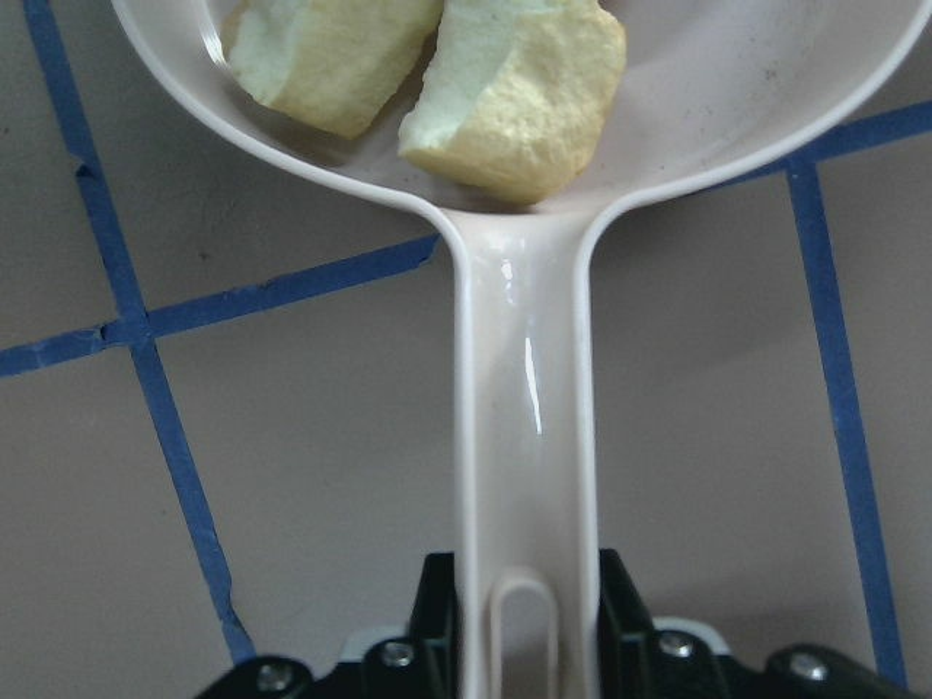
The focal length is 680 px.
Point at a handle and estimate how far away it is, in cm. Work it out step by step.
Location: (526, 444)
Edges: (519, 217), (527, 651)
Size in the image = √((527 − 519)² + (651 − 217)²) = 434 px
Physical size ≈ 9.1 cm
Depth = focal length × physical size / size in the image = 680 × 9.1 / 434 = 14.3 cm
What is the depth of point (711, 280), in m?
0.234
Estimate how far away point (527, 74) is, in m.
0.195
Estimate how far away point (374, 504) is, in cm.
25.0
